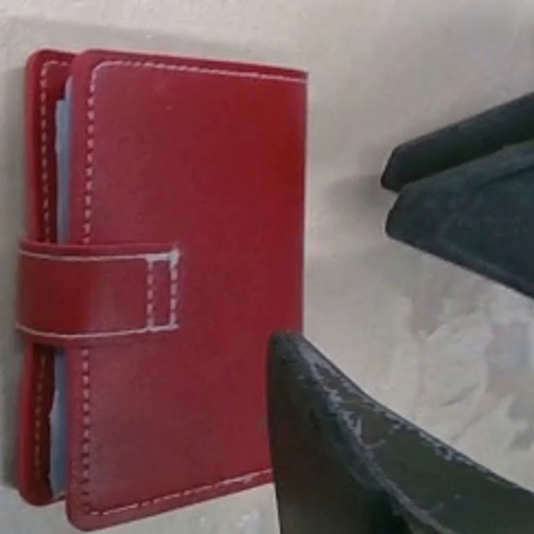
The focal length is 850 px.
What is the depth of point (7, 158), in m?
0.197
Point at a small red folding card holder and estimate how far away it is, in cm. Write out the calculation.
Position in the image: (156, 268)
Endpoints: (154, 513), (166, 57)
Apparent size = sqrt((166 - 154)**2 + (513 - 57)**2) = 456 px
Real size ~ 10.3 cm
Distance from the camera = focal length * real size / apparent size = 850 * 10.3 / 456 = 19.2 cm
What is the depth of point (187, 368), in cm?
19.9
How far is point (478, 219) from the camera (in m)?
0.190
